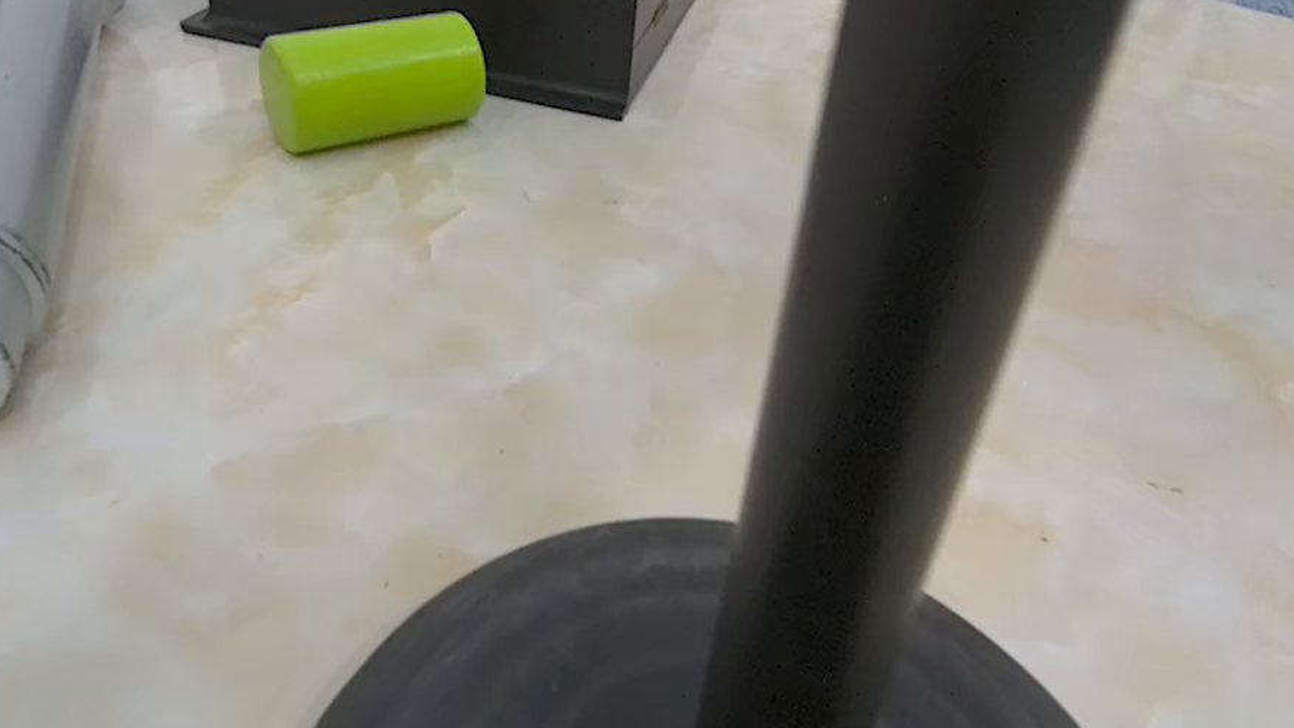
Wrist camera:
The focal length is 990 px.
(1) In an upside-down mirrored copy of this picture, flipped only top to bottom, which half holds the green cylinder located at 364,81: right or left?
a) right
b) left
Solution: b) left
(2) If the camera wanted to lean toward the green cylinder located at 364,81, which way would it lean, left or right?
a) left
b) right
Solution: a) left
